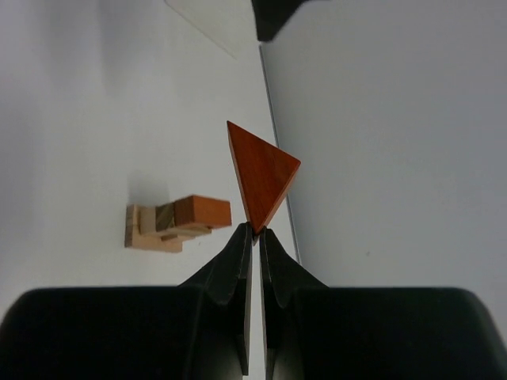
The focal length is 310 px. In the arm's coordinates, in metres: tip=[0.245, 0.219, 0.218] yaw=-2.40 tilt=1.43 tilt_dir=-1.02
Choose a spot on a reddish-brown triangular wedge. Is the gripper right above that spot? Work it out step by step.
Reddish-brown triangular wedge: at (260, 174)
Where the gripper would land: (35, 291)
Error right in the image ≈ -0.012 m (as if seen from straight overhead; perspective puts the point's pixel right of the landing spot)
Error up in the image ≈ 0.025 m
Image right, in the arm's axes = (cos(yaw), sin(yaw)) = (cos(-2.40), sin(-2.40)) = (-0.737, -0.675)
Image up, in the arm's axes = (-sin(yaw), cos(yaw)) = (0.675, -0.737)
Move = error right × image right + error up × image up = -0.012 × (-0.737, -0.675) + 0.025 × (0.675, -0.737) = (0.026, -0.010) m
New position = tip + move = (0.245, 0.219) + (0.026, -0.010) = (0.271, 0.209) m
Distance to move = √(0.026² + (-0.010)²) = 0.028 m
Lined up (within 0.02 m)? 0.028 ≥ 0.02, so no
